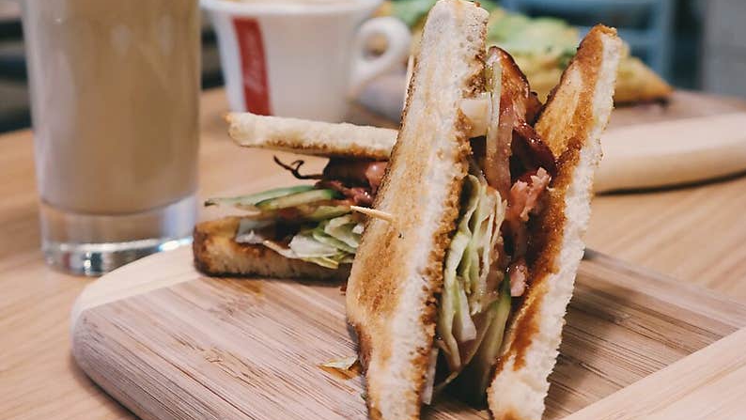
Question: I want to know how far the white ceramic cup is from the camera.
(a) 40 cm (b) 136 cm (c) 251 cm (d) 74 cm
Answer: d

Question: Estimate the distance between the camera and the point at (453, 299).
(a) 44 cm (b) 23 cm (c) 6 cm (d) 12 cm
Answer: a

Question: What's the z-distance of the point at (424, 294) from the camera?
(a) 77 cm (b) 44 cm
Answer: b

